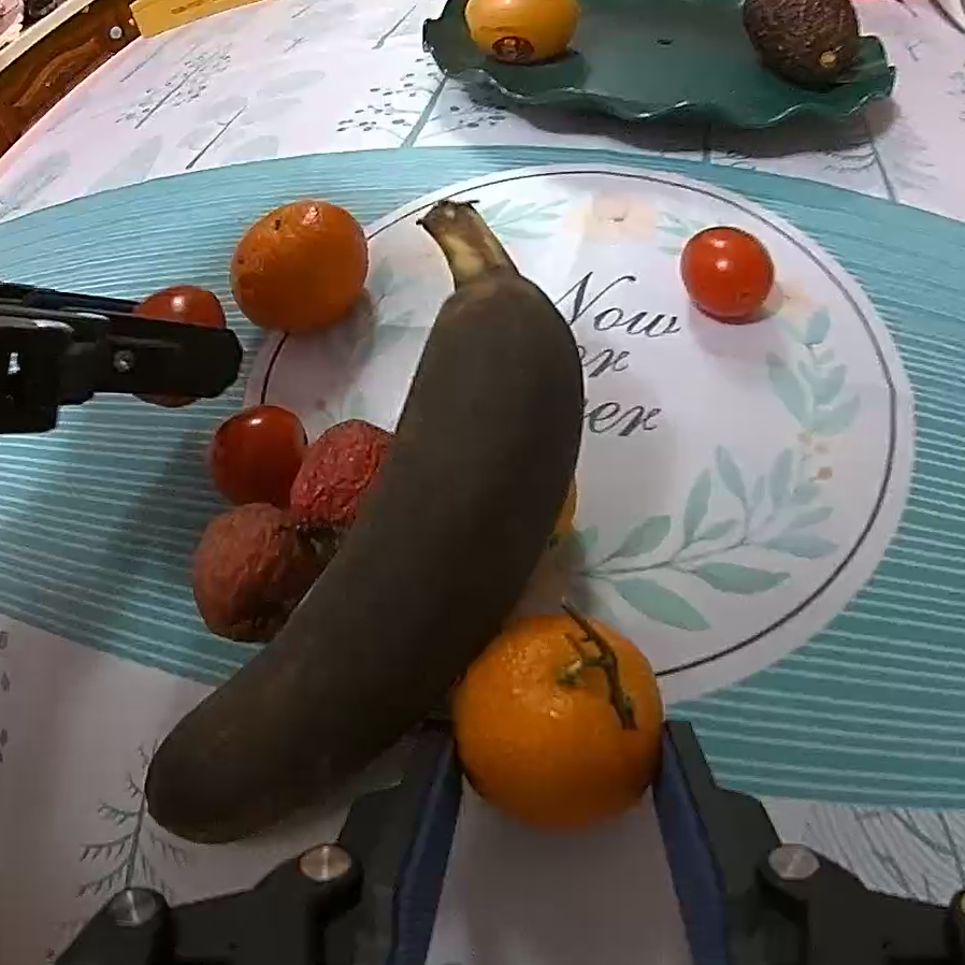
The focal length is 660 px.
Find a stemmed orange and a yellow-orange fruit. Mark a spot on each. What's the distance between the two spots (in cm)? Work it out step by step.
Stemmed orange: at (559, 719), depth ≈ 10.2 cm
Yellow-orange fruit: at (521, 17), depth ≈ 22.8 cm
Gap in the image plane ≈ 28.2 cm
Depth gap = 22.8 − 10.2 = 12.6 cm
Distance = √(gap in the image plane² + depth gap²) = √(28.2² + 12.6²) = 30.9 cm
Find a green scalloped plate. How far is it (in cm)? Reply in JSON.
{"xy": [660, 81], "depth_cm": 24.6}
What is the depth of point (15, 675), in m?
0.154
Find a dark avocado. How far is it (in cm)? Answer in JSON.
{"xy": [802, 27], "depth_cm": 21.4}
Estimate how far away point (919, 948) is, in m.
0.062
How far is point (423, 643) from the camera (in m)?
0.111
